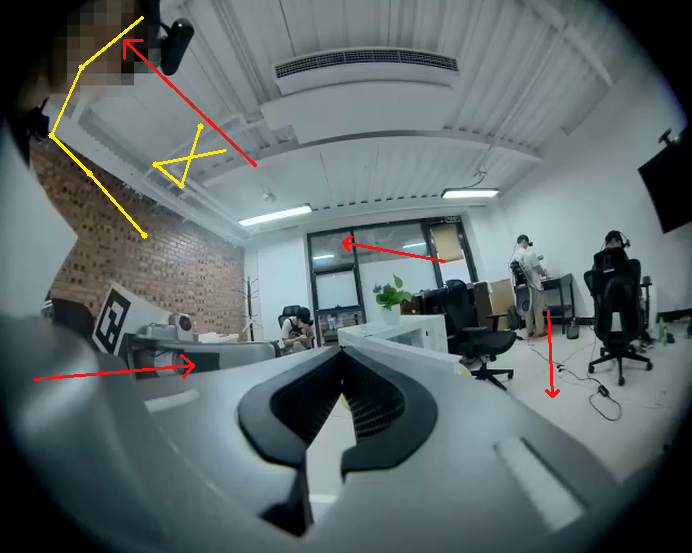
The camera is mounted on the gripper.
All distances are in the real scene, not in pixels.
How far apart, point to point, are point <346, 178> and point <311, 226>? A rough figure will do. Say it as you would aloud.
one hundred twenty-eight centimetres
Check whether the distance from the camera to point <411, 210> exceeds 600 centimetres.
nope
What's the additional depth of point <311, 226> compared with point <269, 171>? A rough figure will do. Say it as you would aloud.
one hundred thirty-six centimetres
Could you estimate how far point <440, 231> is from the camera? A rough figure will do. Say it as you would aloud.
three hundred twenty-seven centimetres
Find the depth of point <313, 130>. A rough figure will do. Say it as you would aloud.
one hundred seventeen centimetres
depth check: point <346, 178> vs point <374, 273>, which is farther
point <374, 273>
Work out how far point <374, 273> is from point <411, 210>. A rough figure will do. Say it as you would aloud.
one hundred fifty centimetres
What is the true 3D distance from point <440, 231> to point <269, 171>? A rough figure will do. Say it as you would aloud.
three hundred forty-six centimetres
